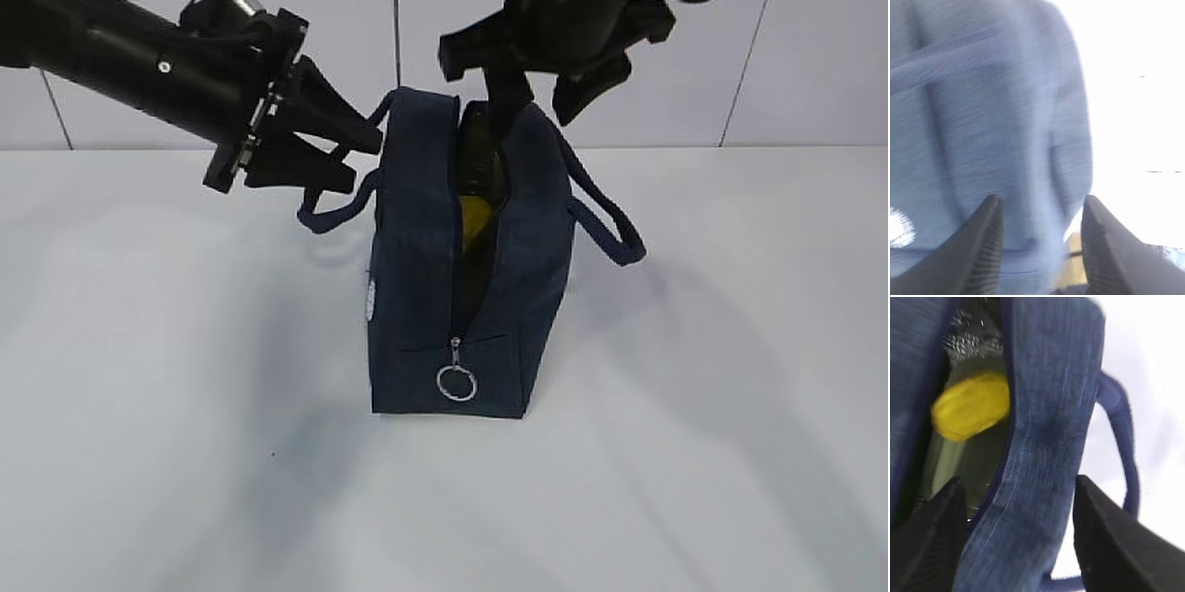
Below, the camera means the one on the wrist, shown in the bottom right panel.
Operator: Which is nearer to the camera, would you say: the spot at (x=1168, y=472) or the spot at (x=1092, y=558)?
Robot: the spot at (x=1092, y=558)
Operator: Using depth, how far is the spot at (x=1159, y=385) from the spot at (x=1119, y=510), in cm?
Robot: about 29.9 centimeters
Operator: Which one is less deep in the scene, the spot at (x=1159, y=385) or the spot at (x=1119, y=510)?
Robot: the spot at (x=1119, y=510)
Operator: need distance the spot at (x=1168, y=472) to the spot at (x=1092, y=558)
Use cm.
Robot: about 29.5 centimeters
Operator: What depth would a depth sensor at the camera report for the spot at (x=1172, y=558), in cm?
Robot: about 7.0 centimeters
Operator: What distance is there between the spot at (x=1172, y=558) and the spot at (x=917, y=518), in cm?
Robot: about 6.6 centimeters
